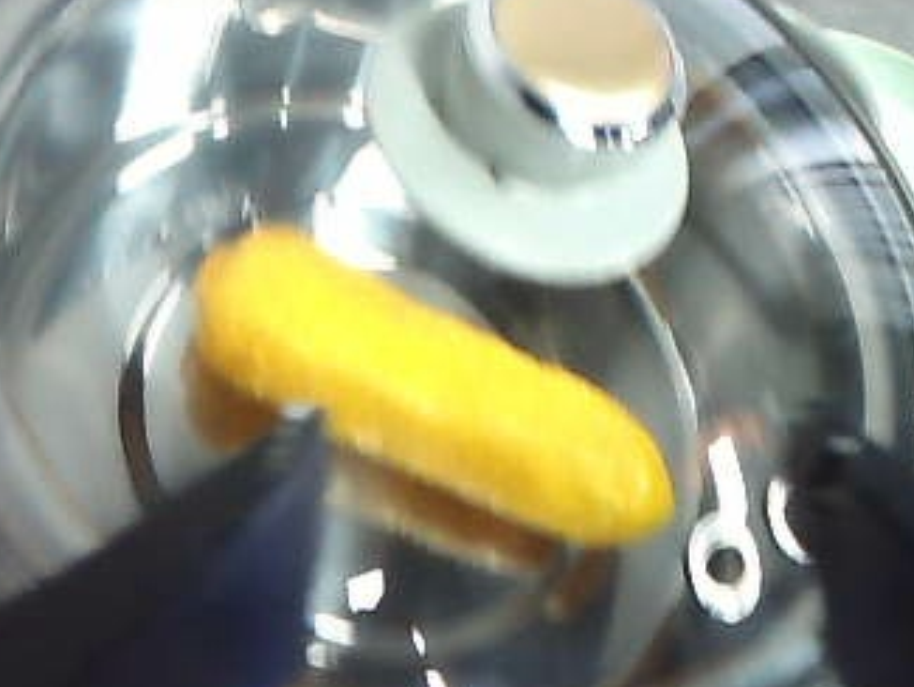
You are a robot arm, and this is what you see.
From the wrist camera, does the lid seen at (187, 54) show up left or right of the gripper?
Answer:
Left, I think.
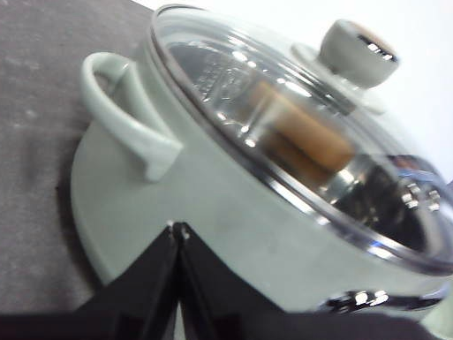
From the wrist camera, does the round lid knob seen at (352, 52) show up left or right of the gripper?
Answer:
Right, I think.
